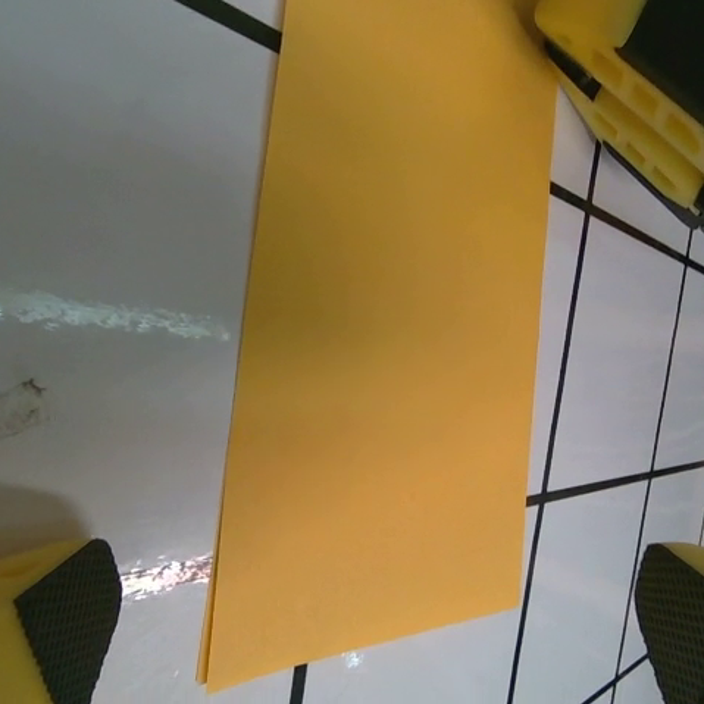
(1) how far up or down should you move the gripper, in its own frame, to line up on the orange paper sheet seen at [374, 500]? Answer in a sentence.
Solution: The up/down offset of the orange paper sheet seen at [374, 500] from the tool axis, in gripper coordinates, is 2.2 centimetres down.
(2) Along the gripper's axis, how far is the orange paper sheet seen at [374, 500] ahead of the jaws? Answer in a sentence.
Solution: The gripper's remaining advance to be level with the orange paper sheet is 4.2 centimetres.
